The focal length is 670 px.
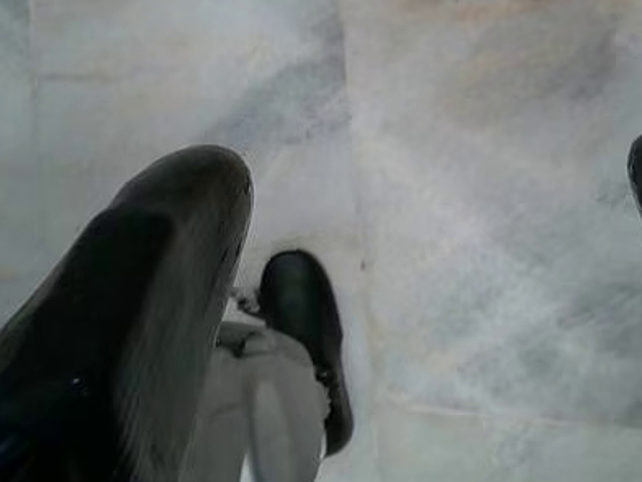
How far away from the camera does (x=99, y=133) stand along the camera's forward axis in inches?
25.25

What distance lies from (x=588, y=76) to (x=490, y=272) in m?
0.214

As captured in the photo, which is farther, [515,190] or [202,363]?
[515,190]

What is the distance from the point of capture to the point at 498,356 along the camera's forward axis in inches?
24.86

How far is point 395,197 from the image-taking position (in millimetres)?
635

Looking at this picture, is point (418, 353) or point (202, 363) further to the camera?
point (418, 353)

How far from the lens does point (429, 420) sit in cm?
63.9

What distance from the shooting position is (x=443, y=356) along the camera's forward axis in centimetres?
63.5

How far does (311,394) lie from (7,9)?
50.8 centimetres

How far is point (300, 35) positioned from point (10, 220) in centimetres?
33.1

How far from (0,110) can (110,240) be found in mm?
654

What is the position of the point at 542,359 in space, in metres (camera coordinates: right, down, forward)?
(0.211, 0.112, 0.629)

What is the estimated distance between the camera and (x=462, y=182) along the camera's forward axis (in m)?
0.630

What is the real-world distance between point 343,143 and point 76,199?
26.3 cm

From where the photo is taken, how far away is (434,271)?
63.3cm

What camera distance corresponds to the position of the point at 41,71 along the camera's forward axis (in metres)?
0.641

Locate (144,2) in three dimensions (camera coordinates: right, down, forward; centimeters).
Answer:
(-17.2, -23.2, 63.2)

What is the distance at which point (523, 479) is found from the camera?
2.083ft

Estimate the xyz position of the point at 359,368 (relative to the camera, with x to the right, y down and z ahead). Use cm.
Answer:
(3.8, 12.0, 64.2)

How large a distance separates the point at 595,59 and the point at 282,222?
1.125ft

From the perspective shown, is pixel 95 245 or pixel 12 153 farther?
pixel 12 153
